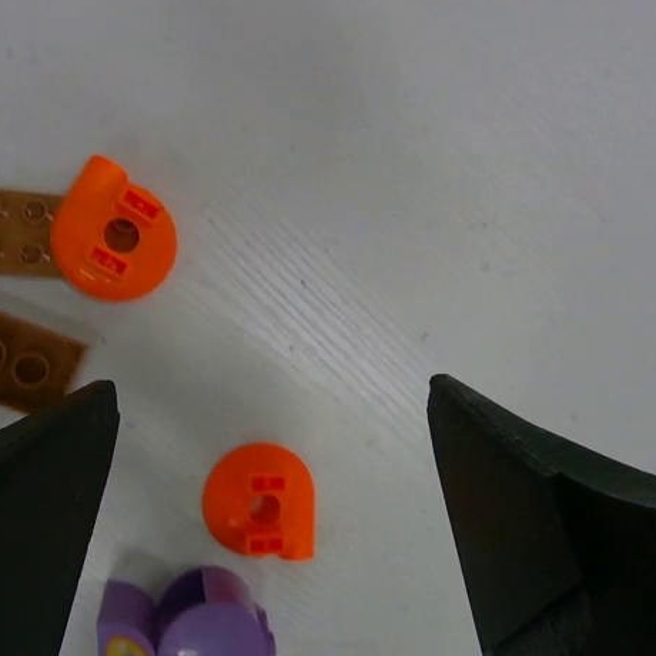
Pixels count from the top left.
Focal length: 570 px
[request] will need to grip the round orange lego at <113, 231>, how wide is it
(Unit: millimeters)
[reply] The true width of the round orange lego at <113, 231> is 46 millimeters.
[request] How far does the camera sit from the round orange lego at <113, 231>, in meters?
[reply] The range from the camera to the round orange lego at <113, 231> is 0.209 meters.
